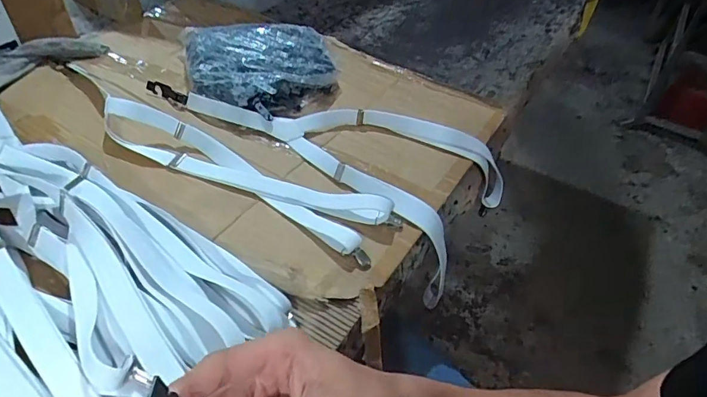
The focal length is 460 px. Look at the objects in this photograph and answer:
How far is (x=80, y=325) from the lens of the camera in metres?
0.423

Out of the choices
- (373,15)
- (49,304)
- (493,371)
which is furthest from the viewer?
(493,371)

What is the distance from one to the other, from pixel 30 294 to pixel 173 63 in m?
0.489

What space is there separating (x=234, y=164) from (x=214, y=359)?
441 millimetres

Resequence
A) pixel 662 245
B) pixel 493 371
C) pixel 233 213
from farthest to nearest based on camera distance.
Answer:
pixel 662 245 → pixel 493 371 → pixel 233 213

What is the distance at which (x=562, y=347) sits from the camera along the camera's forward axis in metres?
1.430

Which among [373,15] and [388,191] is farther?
[373,15]

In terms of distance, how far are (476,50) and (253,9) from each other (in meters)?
0.491

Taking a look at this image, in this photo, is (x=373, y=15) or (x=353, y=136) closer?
(x=353, y=136)

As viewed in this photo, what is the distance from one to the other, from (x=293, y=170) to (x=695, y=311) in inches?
58.81

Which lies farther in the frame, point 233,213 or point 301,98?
point 301,98

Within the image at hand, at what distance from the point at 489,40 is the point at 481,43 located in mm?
31

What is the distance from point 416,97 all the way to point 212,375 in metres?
0.687

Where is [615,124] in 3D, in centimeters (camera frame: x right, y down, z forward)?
(130.1, -36.7, 229.9)

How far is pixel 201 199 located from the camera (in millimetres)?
604

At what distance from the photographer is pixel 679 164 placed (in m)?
2.267

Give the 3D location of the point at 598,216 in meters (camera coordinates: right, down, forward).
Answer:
(0.968, 0.073, 1.828)

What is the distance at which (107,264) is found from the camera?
45.0cm

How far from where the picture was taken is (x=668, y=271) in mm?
1639

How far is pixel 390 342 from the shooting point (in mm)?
1291

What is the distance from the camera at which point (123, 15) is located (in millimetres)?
930

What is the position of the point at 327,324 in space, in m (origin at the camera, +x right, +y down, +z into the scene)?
(-0.028, 0.135, 0.499)

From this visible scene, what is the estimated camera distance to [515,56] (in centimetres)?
103.5
